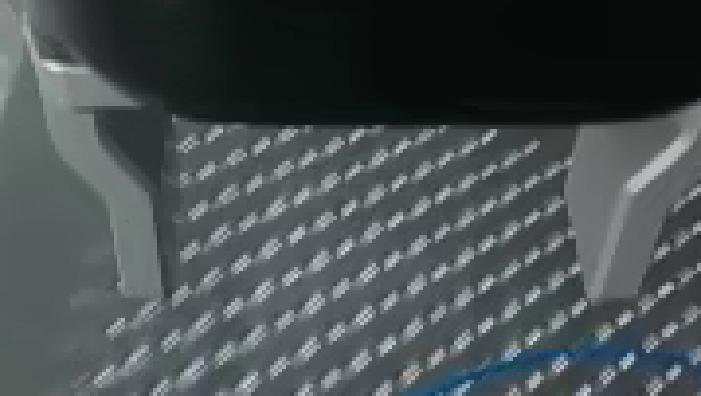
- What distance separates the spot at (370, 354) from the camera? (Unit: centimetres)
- It's roughly 44.3 centimetres from the lens.
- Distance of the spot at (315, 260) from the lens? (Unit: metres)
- Around 0.462 metres.
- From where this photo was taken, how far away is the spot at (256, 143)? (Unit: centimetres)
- Maybe 48.9 centimetres.
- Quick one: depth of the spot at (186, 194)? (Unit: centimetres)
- Depth: 46.2 centimetres.
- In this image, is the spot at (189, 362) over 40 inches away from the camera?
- No
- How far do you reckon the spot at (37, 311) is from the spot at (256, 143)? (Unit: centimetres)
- Straight line: 12.2 centimetres.
